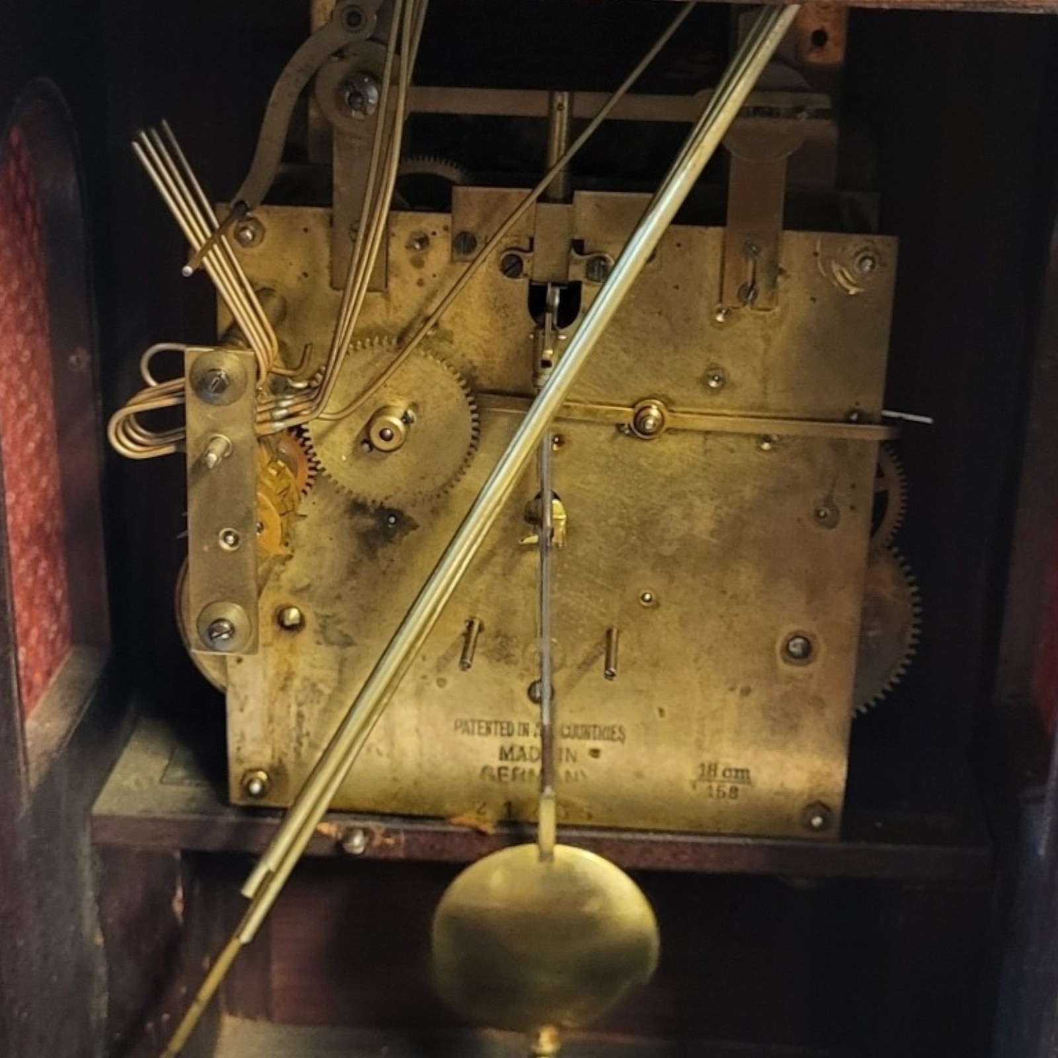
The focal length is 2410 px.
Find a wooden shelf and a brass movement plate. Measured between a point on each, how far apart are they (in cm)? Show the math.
Wooden shelf: pixel (206, 822), depth: about 56.2 cm
Brass movement plate: pixel (620, 559), depth: about 54.5 cm
Difference across the image: about 11.4 cm
Depth difference = 56.2 - 54.5 = 1.7 cm
Distance = sqrt(difference across the image^2 + depth difference^2) = sqrt(11.4^2 + 1.7^2) = 11.5 cm
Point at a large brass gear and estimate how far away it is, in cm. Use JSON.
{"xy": [399, 432], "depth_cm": 53.0}
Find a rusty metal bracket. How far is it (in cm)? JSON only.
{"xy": [221, 500], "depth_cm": 50.4}
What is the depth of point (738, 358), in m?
0.528
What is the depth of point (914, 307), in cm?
57.7
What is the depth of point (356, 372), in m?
0.530
